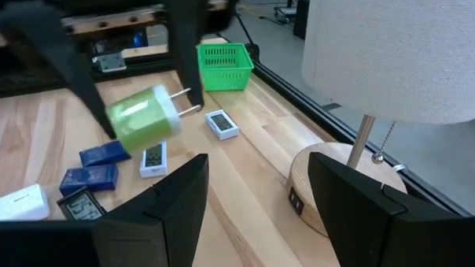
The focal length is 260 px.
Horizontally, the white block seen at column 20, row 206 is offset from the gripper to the left.
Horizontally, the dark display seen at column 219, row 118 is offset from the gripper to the left.
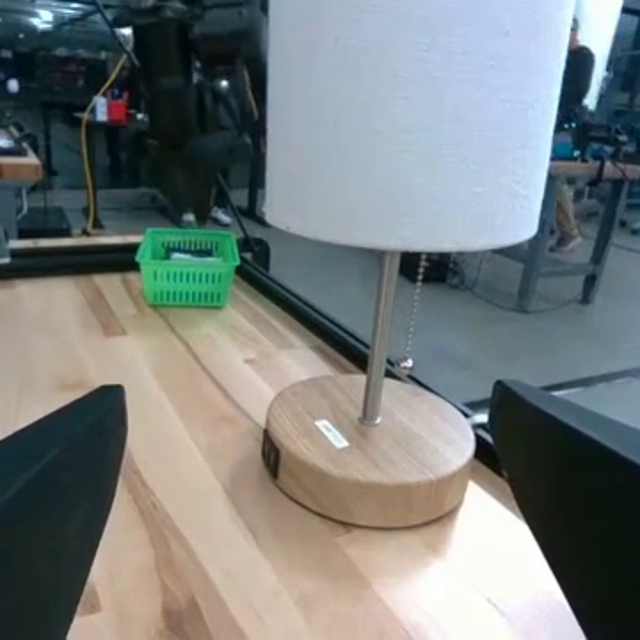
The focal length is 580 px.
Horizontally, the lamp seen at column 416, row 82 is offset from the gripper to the right.
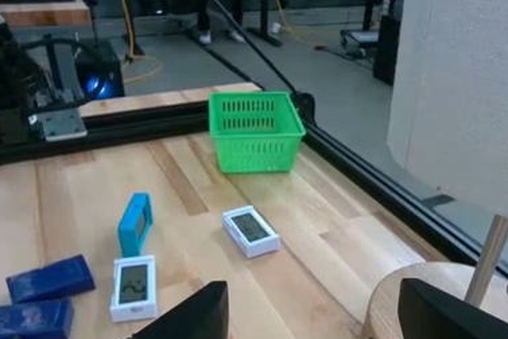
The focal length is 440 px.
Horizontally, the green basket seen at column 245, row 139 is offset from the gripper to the left.
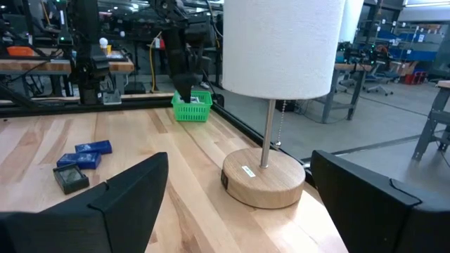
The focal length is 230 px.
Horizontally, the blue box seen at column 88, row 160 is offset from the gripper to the left.
